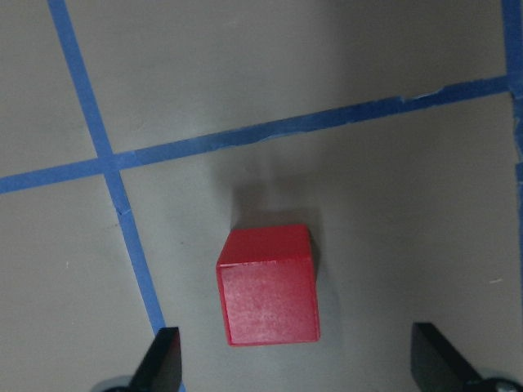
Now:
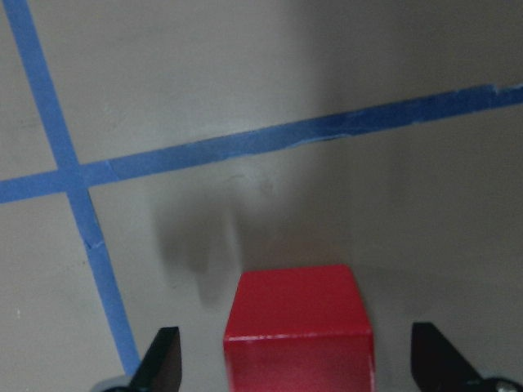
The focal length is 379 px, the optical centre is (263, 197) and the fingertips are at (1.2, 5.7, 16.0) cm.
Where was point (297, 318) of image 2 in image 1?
[266, 253]
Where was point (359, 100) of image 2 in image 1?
[310, 107]
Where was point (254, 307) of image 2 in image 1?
[238, 248]
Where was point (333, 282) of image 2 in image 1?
[293, 233]
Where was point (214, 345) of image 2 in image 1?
[211, 285]
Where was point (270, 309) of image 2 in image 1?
[248, 249]
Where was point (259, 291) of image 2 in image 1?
[241, 240]
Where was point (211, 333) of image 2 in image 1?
[209, 276]
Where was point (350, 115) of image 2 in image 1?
[304, 118]
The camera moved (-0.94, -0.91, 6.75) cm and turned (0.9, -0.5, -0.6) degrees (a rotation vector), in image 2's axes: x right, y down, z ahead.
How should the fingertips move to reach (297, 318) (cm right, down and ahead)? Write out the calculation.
Match in image 1: (266, 253)
Lens distortion: small
Corrected for the turn = (266, 253) rotated by (-0.9, 0.5, 0.6) degrees = (269, 259)
Parallax in y = 259 - 318 = -59 px
Pixels from centre = 259 - 197 = 62 px
Depth = (focal length * move down - pixels from centre * move ahead) / parallax = (379 * (-0.91) - 62 * 6.75) / (-59) = (-344.89 - 418.5) / (-59) = -763.39 / (-59) = 12.9 cm
Right of the camera = (x - centre x) * depth / focal length = (297 - 263) * 12.9 / 379 = 1.2 cm
Down from the camera = (y - centre y) * depth / focal length = (318 - 197) * 12.9 / 379 = 4.1 cm
From the fingertips = (right, down, depth) - fingertips = (1.2, 4.1, 12.9) - (1.2, 5.7, 16.0) = (0.0, -1.6, -3.1) cm
Between the fingers? no
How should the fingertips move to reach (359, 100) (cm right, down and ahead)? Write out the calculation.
Match in image 1: (310, 107)
Lens distortion: small
Corrected for the turn = (310, 107) rotated by (-0.9, 0.5, 0.6) degrees = (314, 114)
Parallax in x = 314 - 359 = -45 px
Pixels from centre = 314 - 263 = 51 px
Depth = (focal length * move right - pixels from centre * move ahead) / parallax = (379 * (-0.94) - 51 * 6.75) / (-45) = (-356.26 - 344.25) / (-45) = -700.51 / (-45) = 15.6 cm
Right of the camera = (x - centre x) * depth / focal length = (359 - 263) * 15.6 / 379 = 4.0 cm
Down from the camera = (y - centre y) * depth / focal length = (100 - 197) * 15.6 / 379 = -4.0 cm
From the fingertips = (right, down, depth) - fingertips = (4.0, -4.0, 15.6) - (1.2, 5.7, 16.0) = (2.8, -9.7, -0.4) cm
Between the fingers? no
